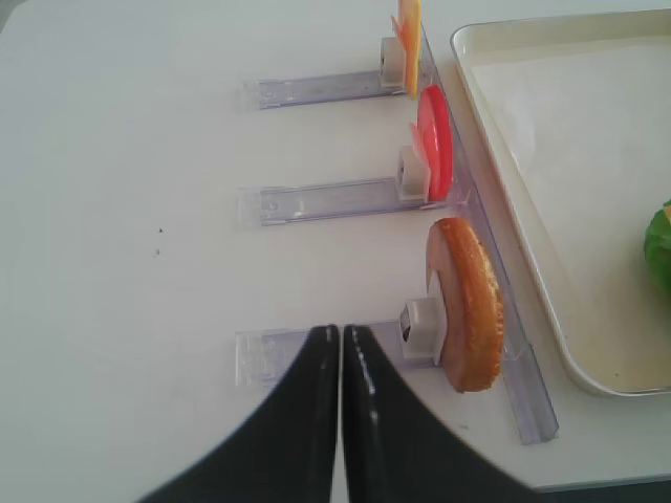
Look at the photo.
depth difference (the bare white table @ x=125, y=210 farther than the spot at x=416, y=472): 317mm
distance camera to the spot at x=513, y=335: 330mm
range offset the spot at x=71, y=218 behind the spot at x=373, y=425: 300mm
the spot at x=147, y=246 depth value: 364mm
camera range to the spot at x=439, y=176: 351mm
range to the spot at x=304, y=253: 365mm
